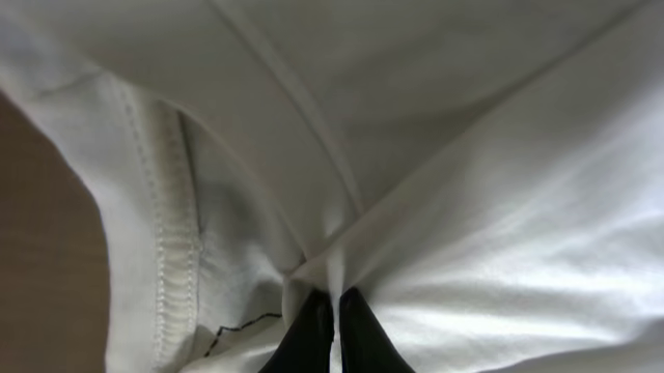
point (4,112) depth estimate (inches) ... 2.6
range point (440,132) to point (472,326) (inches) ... 2.5
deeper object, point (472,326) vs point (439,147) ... point (472,326)
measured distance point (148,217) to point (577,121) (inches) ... 3.6
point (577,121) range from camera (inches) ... 2.7
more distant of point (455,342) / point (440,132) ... point (455,342)
